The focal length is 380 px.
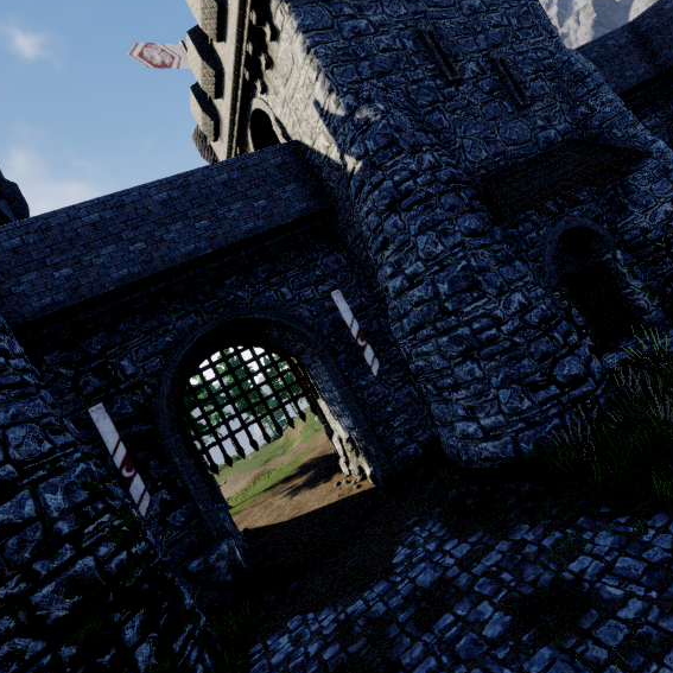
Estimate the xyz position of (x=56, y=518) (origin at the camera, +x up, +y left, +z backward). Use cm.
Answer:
(-291, 450, -606)

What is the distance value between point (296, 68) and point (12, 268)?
923 centimetres

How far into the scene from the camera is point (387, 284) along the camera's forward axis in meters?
10.7

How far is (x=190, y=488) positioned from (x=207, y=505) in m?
0.62

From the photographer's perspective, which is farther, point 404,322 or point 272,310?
point 272,310

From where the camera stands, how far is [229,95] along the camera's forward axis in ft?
46.4

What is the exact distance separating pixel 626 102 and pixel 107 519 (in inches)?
895

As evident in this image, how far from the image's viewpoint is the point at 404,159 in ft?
31.2

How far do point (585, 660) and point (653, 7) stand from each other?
2295cm

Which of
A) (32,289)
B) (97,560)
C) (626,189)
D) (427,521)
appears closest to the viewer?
(97,560)

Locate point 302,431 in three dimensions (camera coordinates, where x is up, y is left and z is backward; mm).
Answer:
(-8891, 3237, -35795)

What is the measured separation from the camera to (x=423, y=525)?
856 centimetres

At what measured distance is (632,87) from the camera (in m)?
15.9

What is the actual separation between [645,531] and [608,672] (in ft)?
7.23

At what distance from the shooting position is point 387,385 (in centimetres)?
1238

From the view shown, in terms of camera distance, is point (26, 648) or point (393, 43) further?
point (393, 43)

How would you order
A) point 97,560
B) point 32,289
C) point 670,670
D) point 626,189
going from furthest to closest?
point 626,189
point 32,289
point 97,560
point 670,670

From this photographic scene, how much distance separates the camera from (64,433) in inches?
277

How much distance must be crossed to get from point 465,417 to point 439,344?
6.54 feet

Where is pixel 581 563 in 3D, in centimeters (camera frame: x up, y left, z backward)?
(-324, -349, -556)

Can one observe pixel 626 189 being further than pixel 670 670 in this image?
Yes

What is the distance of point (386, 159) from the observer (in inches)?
379

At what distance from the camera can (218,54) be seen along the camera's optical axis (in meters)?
13.3
